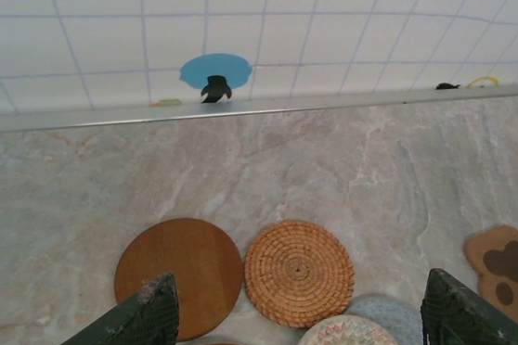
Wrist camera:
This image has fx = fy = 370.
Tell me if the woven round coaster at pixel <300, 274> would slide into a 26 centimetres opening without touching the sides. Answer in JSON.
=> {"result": true}
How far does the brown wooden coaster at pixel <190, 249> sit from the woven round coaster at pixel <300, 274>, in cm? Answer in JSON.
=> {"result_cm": 10.5}
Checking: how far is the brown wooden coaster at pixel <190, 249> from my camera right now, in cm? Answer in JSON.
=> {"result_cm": 33.6}
